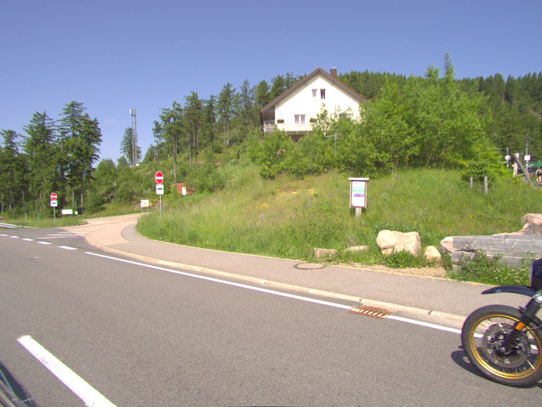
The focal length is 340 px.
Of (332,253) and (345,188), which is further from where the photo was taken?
(345,188)

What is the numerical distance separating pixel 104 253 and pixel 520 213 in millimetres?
12933

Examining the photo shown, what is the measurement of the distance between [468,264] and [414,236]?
1693mm

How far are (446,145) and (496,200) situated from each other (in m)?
7.20

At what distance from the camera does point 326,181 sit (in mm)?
18402

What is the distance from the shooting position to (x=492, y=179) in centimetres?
1161

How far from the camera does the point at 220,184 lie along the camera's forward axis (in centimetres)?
2652

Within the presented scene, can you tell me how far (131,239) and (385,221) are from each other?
1078 cm

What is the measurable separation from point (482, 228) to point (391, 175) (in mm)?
7441

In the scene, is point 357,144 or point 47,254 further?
point 357,144

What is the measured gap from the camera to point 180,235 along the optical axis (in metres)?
13.1

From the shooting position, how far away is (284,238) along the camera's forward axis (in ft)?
32.4

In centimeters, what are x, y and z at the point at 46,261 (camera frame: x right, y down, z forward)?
(-660, 166, 986)

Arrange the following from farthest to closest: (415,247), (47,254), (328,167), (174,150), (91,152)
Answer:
(174,150), (91,152), (328,167), (47,254), (415,247)

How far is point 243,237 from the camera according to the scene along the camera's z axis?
1105cm

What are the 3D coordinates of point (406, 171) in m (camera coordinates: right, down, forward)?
(6.46, -1.50, 16.21)

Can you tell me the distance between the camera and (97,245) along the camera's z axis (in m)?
13.5

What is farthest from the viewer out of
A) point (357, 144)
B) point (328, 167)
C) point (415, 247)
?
point (328, 167)

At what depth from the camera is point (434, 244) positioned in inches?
318

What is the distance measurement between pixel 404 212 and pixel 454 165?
9.75 metres

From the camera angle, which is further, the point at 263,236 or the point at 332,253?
the point at 263,236

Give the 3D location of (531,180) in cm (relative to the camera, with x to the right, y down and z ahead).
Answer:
(915, -77, 1196)

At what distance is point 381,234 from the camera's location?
8612 mm
